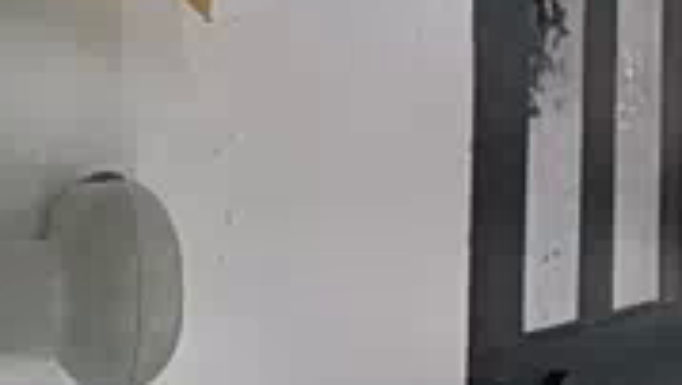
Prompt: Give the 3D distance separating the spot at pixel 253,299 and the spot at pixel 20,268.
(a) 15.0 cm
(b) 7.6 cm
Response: a

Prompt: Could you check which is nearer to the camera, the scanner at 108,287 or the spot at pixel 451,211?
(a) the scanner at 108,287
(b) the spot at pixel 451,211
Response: a

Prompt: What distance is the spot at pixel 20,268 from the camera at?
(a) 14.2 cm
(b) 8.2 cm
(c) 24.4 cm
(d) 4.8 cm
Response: c

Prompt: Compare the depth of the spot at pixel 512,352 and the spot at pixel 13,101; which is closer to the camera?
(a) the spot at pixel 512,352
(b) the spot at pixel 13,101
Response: b

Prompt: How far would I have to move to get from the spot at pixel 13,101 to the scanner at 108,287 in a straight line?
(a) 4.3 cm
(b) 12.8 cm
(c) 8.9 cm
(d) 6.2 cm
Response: c

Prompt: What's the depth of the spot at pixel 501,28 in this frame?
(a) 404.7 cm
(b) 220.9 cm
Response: b

